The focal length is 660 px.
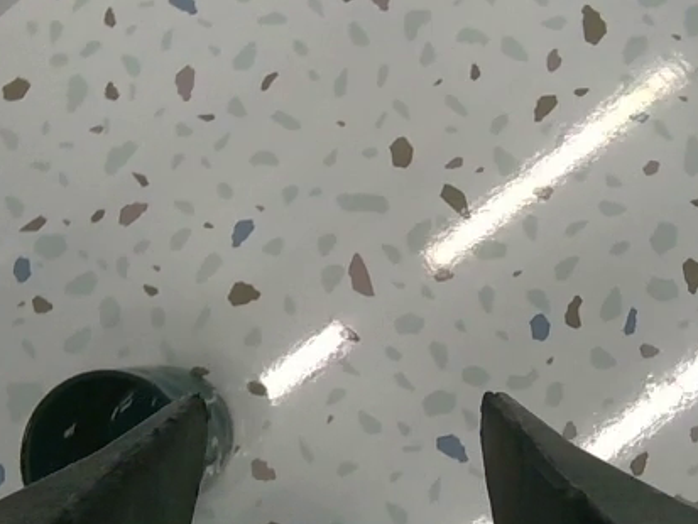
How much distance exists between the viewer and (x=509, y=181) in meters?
0.398

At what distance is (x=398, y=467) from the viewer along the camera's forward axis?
38.9cm

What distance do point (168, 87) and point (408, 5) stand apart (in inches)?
6.29

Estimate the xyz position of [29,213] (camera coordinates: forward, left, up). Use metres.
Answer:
(0.432, 0.204, 0.030)

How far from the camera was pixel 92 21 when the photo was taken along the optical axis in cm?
44.0

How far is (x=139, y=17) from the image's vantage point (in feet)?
1.431

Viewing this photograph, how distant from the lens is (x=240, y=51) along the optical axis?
42.6cm

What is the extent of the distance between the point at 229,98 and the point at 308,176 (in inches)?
2.82

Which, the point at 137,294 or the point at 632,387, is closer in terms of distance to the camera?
the point at 632,387

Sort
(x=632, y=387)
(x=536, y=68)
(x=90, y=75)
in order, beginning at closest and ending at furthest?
(x=632, y=387)
(x=536, y=68)
(x=90, y=75)

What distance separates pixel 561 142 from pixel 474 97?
6.0cm

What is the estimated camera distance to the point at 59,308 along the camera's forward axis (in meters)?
0.424

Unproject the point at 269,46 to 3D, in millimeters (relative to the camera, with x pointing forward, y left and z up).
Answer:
(424, 50, 135)

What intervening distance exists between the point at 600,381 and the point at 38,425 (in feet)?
1.013

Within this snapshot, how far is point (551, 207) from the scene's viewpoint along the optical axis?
1.292 feet

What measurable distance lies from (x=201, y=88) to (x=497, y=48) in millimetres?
187

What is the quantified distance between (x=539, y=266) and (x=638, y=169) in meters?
0.083

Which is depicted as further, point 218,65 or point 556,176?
point 218,65

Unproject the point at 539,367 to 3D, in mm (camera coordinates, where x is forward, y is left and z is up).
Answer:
(385, -114, -63)

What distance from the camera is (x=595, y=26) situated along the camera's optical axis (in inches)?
15.80

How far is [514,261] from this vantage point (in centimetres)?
39.3

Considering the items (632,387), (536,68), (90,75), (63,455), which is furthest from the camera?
(90,75)

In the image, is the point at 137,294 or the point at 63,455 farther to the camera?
the point at 137,294
